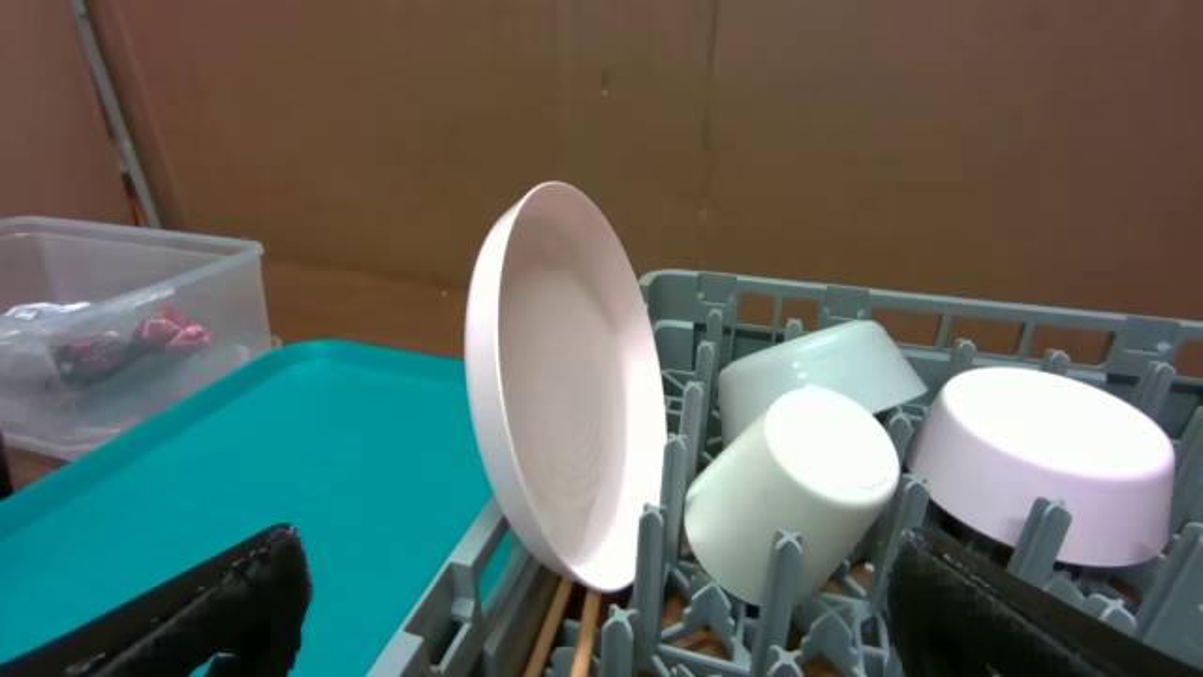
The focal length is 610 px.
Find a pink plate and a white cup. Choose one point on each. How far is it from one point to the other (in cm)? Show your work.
Pink plate: pixel (566, 393), depth ≈ 30.2 cm
White cup: pixel (803, 476), depth ≈ 22.9 cm
Offset across the image ≈ 9.6 cm
Depth offset = 30.2 - 22.9 = 7.3 cm
Straight-line distance = sqrt(offset across the image^2 + depth offset^2) = sqrt(9.6^2 + 7.3^2) = 12.1 cm
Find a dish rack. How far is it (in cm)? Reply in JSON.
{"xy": [465, 636], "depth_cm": 20.4}
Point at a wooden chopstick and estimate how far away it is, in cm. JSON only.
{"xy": [557, 608], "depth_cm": 27.2}
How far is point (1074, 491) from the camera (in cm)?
26.4
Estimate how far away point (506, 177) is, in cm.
65.5
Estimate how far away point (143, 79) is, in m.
0.84
